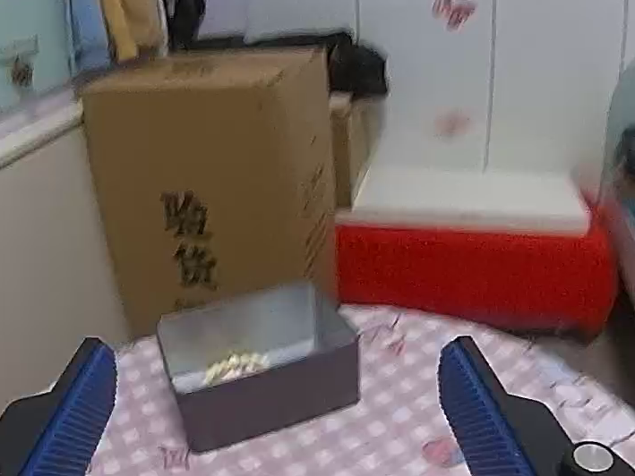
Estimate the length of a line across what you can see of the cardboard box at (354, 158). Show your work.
Real span ≈ 25.7 cm
Endpoints: (354, 100), (354, 195)
Span in pixels = 195 − 100 = 95 px
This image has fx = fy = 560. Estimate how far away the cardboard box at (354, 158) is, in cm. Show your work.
Distance from the camera = focal length × real span ÷ span in pixels = 560 × 25.7 ÷ 95 = 151.5 cm
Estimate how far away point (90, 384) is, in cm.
10.3
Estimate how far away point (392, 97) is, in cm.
163.5
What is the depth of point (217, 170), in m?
1.057
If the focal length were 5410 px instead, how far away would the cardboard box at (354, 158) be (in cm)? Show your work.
Distance from the camera = focal length × real span ÷ span in pixels = 5410 × 25.7 ÷ 95 = 1463.5 cm
